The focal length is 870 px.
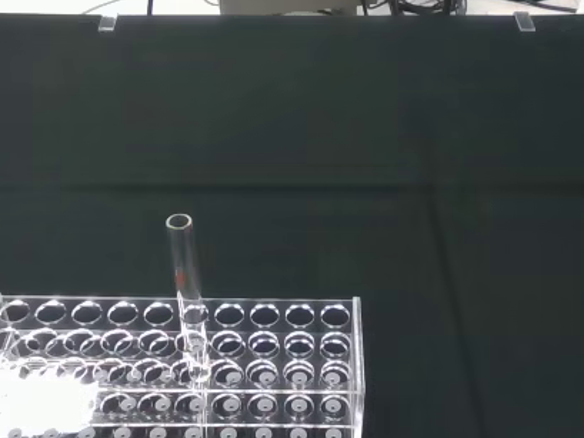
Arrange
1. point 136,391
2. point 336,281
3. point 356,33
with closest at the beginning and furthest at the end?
point 136,391
point 336,281
point 356,33

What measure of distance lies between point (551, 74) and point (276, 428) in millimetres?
565

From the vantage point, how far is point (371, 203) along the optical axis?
79.1 cm

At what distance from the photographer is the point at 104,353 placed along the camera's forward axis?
0.612 metres

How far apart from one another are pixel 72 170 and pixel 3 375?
0.969 ft

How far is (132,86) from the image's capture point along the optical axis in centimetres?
94.1

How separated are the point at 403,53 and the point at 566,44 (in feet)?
0.631

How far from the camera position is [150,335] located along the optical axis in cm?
62.0

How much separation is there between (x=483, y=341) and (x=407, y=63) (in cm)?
42.0

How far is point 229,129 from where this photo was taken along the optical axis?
0.881m

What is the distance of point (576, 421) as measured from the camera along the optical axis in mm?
608

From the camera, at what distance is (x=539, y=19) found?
1.065m

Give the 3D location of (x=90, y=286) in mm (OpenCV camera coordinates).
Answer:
(-162, 54, 708)

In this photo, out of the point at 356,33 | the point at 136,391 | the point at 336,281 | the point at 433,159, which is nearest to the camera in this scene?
the point at 136,391

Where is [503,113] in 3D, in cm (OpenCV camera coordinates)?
(22.0, -11.0, 90.7)

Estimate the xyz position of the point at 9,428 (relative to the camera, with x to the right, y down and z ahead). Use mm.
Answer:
(-189, 141, 592)

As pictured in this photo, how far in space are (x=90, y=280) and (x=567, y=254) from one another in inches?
15.72

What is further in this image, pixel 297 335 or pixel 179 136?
pixel 179 136

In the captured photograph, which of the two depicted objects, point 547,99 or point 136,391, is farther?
point 547,99

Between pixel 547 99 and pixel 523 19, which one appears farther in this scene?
pixel 523 19

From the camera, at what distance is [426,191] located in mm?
804

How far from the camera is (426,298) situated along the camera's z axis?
69.8 cm

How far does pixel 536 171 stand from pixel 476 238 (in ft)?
0.403
